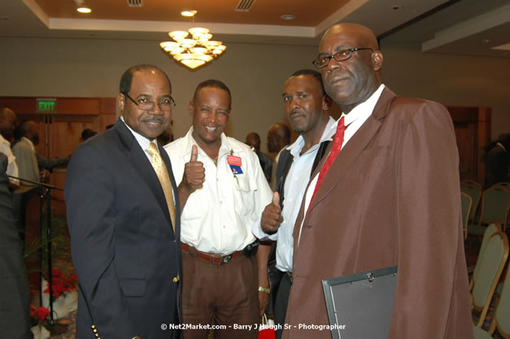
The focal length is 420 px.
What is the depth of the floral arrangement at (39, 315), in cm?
367.2
